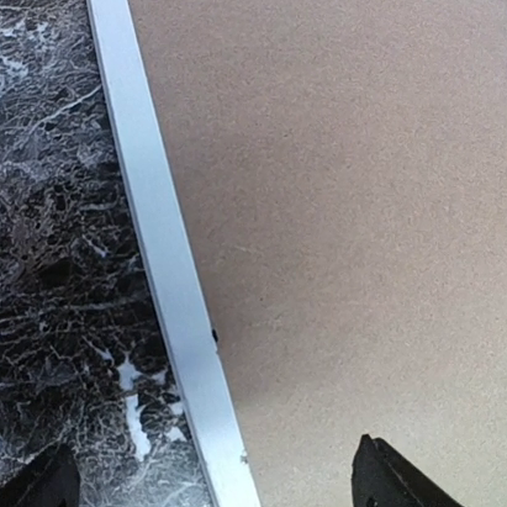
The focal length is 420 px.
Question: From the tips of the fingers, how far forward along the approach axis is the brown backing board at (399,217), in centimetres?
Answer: Something like 10.5 centimetres.

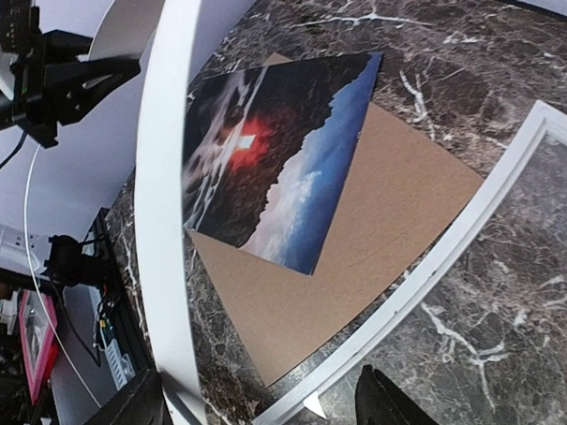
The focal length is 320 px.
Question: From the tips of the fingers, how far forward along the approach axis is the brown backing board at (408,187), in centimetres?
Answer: Something like 21.4 centimetres.

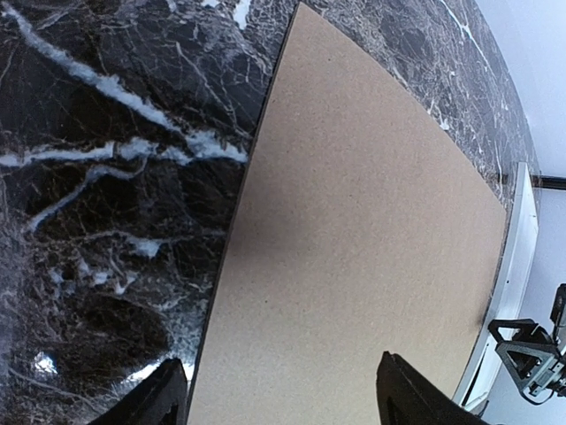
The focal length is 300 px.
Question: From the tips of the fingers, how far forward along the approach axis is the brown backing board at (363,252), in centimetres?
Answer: Something like 7.2 centimetres.

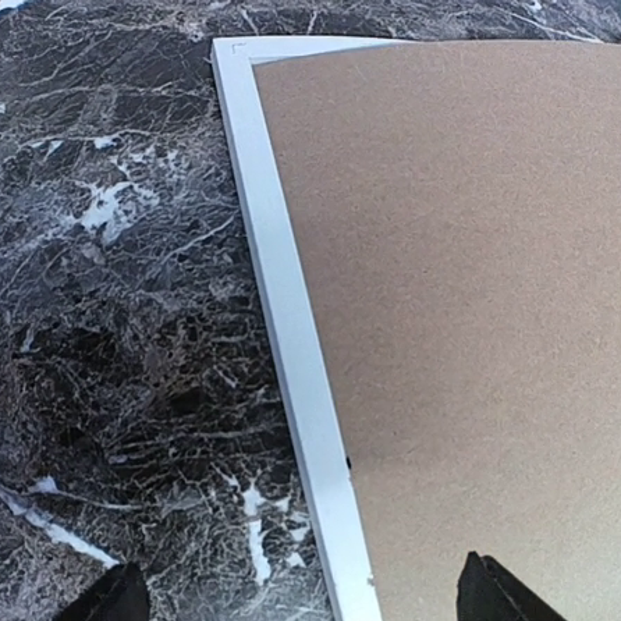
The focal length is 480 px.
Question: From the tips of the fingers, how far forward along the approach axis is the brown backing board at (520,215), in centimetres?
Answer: Something like 15.1 centimetres.

